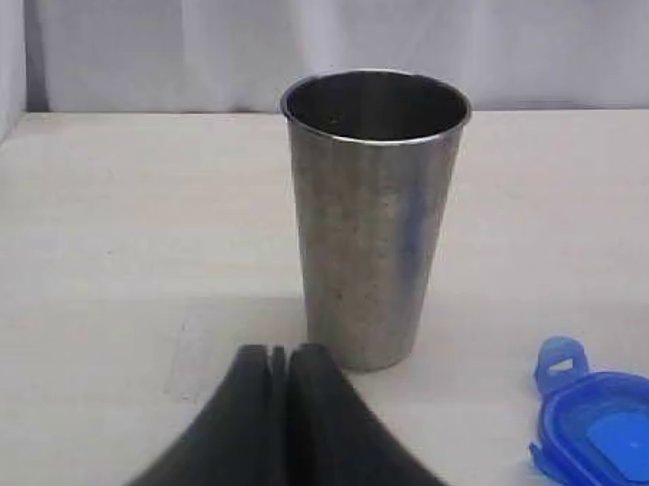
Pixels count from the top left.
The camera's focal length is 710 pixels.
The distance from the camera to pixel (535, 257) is 48.0 cm.
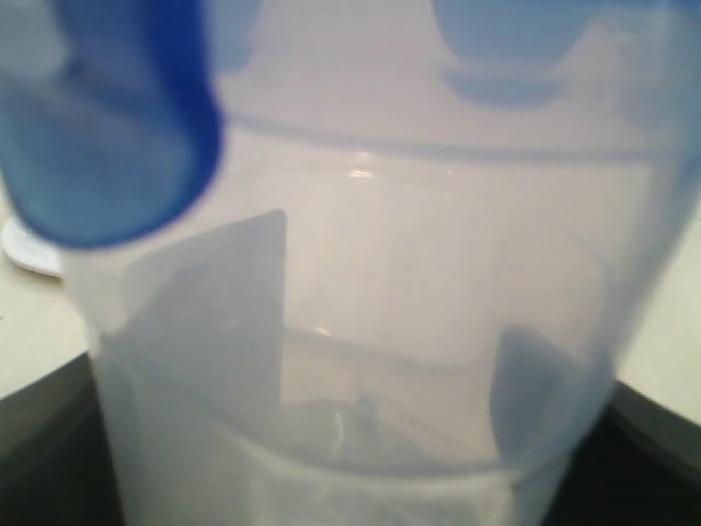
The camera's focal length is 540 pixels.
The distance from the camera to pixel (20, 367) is 23.2 cm.
